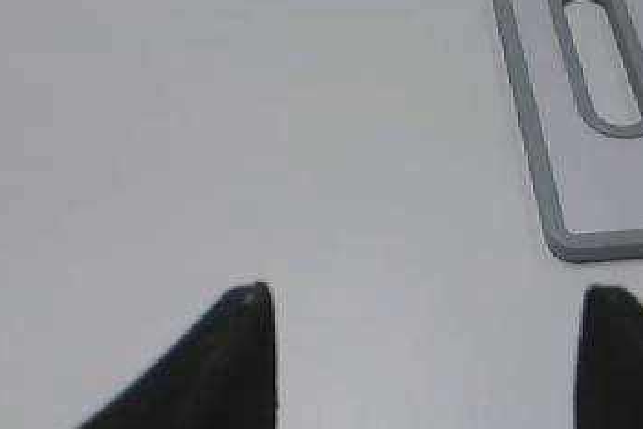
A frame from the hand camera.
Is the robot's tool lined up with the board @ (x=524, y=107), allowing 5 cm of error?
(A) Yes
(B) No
B

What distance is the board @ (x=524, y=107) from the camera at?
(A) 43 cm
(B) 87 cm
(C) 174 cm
A

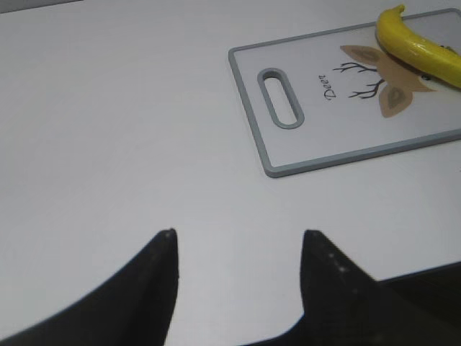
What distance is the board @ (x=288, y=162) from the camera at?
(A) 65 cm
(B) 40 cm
B

